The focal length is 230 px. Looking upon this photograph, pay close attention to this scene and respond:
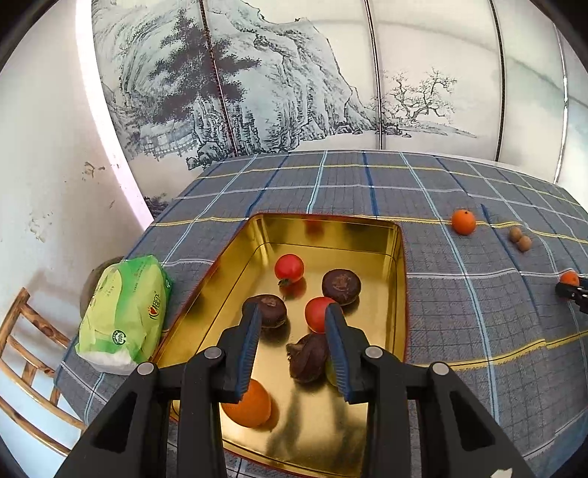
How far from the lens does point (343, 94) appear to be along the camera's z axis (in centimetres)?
60.6

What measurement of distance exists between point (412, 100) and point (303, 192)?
0.540 meters

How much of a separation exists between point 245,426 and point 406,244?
0.268m

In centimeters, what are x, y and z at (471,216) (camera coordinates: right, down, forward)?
(25.5, -3.6, 25.8)

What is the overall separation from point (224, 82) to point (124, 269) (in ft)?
2.124

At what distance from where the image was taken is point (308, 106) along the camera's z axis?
2.093ft

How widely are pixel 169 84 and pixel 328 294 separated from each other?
82.1 cm

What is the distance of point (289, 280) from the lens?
23.6cm

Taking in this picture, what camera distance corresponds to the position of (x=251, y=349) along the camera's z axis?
87 mm

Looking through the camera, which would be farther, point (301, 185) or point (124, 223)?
point (124, 223)

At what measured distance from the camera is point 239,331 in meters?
0.090

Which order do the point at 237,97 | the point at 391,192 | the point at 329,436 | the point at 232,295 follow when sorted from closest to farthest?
the point at 329,436 → the point at 232,295 → the point at 391,192 → the point at 237,97

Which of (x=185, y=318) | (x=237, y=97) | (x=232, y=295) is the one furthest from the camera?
(x=237, y=97)

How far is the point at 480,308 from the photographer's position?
17.8cm

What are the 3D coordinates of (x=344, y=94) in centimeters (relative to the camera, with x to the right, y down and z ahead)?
(15.6, -45.4, 60.6)

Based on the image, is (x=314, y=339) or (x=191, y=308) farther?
(x=191, y=308)

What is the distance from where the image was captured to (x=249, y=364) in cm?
8.1

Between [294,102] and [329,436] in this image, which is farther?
[294,102]

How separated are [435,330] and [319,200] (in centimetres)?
27.5

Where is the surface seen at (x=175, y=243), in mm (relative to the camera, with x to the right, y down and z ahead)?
(-198, 5, 349)

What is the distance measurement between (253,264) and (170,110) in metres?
0.710

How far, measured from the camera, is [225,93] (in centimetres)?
60.7

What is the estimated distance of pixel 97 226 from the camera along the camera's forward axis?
0.683 metres
